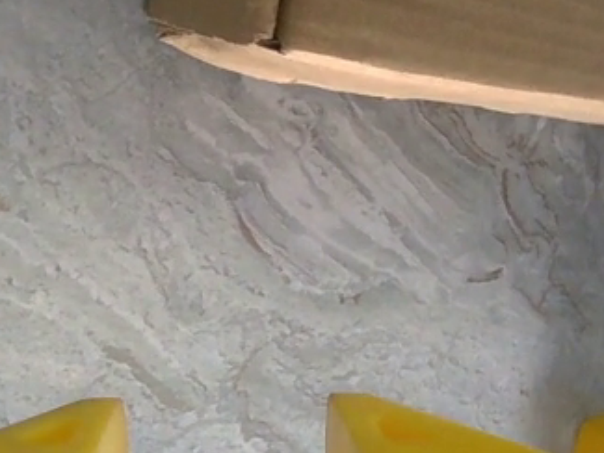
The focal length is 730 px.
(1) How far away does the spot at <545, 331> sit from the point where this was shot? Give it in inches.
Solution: 15.3 inches
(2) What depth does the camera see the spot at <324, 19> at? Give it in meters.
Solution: 0.160 meters
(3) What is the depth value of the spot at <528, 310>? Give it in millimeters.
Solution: 371 millimeters
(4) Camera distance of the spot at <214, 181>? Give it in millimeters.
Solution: 226 millimeters
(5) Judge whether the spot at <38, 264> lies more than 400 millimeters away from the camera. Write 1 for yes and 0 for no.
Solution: 0
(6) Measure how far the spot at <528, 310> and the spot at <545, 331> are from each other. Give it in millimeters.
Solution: 24 millimeters
